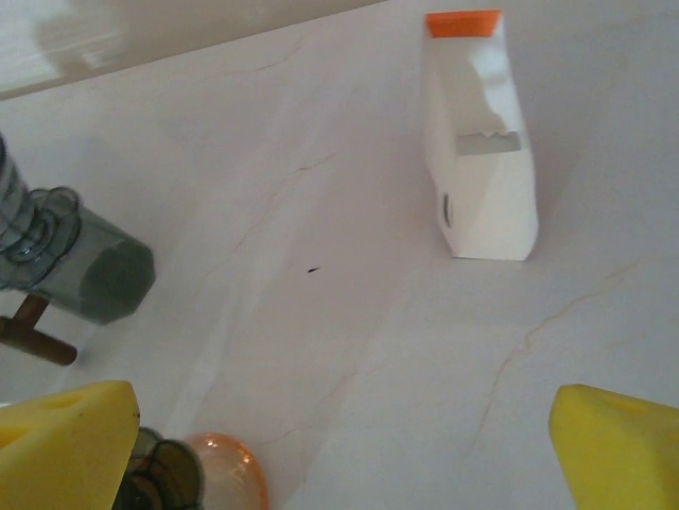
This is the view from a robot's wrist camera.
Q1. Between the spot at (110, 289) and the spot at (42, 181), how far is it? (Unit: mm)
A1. 258

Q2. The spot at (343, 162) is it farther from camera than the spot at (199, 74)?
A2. no

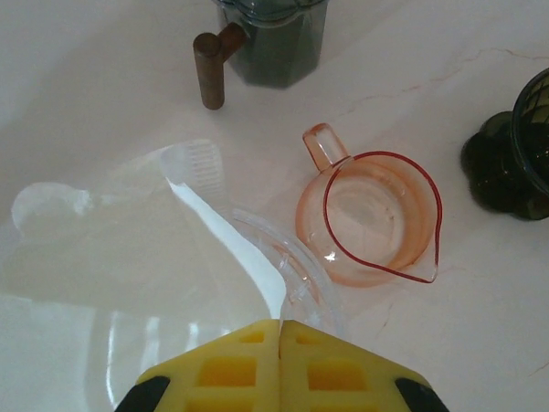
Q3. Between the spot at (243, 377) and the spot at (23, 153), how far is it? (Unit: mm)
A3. 346

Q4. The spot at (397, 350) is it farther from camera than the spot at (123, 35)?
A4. no

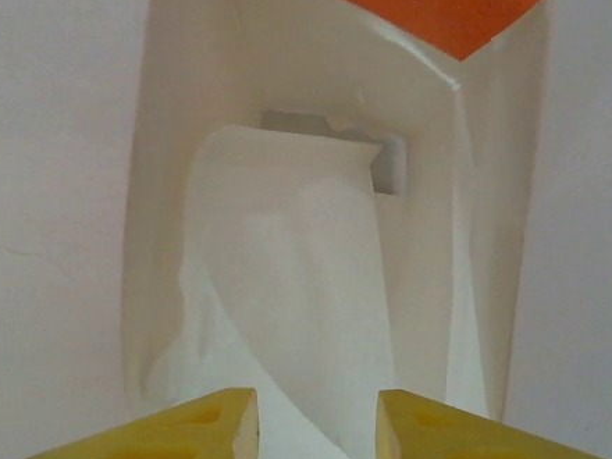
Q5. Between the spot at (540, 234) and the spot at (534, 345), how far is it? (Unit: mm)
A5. 43

